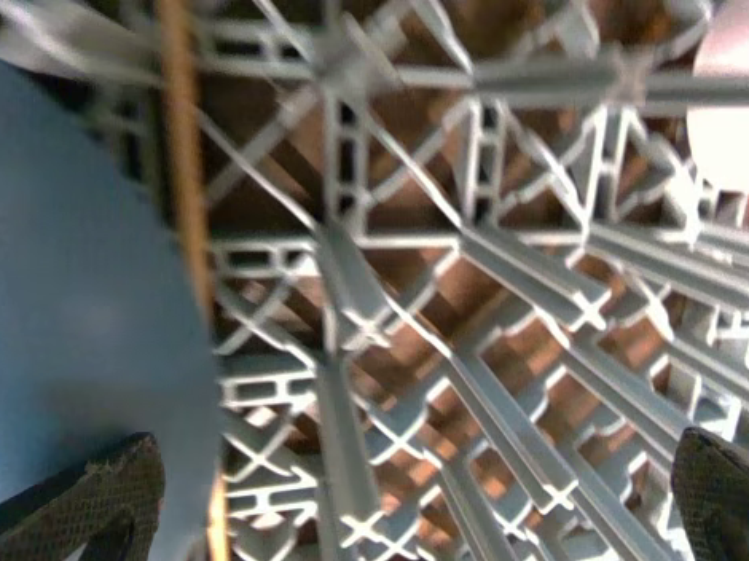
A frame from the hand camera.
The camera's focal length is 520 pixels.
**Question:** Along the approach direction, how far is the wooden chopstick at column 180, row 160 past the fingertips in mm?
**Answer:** I'd say 85 mm.

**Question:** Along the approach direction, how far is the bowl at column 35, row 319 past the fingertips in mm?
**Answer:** I'd say 6 mm.

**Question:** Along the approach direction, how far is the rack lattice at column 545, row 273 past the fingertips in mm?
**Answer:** I'd say 56 mm.

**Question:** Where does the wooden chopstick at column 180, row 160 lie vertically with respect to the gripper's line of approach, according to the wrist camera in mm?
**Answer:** About 41 mm up.

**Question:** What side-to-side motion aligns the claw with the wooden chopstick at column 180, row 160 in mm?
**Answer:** It comes to 70 mm to the left.

